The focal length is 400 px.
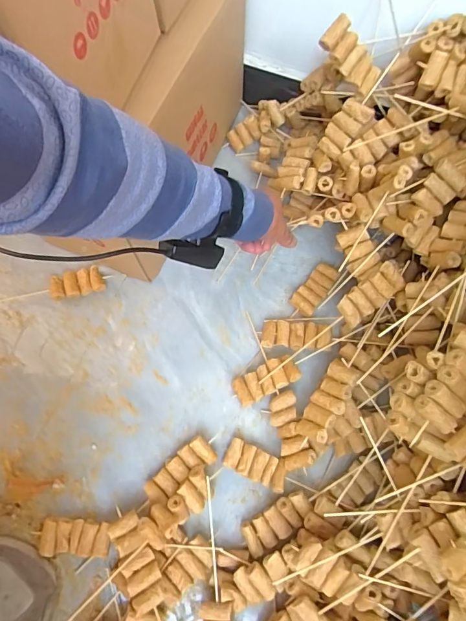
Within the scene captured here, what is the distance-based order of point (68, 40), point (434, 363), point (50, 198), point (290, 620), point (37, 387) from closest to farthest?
point (50, 198), point (68, 40), point (434, 363), point (290, 620), point (37, 387)

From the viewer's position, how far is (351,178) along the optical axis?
52.7cm

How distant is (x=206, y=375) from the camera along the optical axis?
0.563m

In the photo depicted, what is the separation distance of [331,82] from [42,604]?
0.772 metres

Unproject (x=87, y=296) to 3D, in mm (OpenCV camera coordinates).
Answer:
(-222, -21, 609)

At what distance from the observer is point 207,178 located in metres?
0.361

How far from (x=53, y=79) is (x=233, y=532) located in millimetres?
497

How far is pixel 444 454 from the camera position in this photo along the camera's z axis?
15.17 inches

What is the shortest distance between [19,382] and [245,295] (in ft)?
1.142

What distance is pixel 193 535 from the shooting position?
0.484 metres

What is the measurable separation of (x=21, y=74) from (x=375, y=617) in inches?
21.56

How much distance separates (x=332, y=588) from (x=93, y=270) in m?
0.503

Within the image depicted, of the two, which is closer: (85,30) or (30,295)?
(85,30)

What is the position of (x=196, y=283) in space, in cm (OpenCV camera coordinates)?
(-5.6, -4.2, 61.3)

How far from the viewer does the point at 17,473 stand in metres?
0.517

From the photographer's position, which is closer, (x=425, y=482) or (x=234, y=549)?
(x=425, y=482)

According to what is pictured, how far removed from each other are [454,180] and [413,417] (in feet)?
0.927

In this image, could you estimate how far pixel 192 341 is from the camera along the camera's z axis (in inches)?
22.80

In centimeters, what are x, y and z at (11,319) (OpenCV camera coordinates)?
(-33.1, 1.4, 59.6)

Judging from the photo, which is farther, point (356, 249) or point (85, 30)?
point (356, 249)

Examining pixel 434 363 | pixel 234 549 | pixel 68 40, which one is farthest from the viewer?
pixel 234 549

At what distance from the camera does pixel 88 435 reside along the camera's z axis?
21.26 inches

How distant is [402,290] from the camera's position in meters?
0.505
